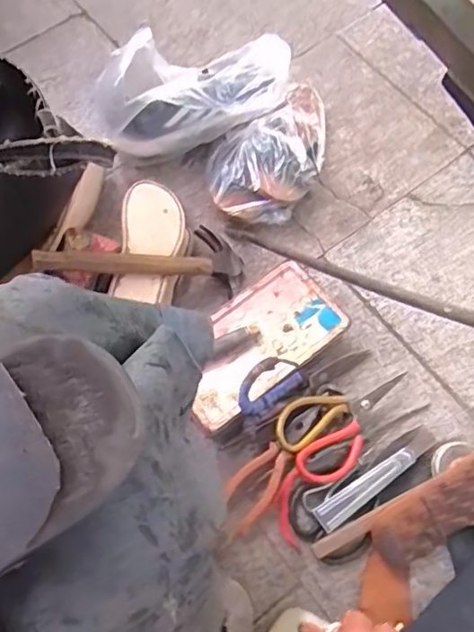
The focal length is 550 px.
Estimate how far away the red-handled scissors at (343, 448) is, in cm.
65.9
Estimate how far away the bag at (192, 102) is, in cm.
76.3
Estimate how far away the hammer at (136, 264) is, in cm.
73.2
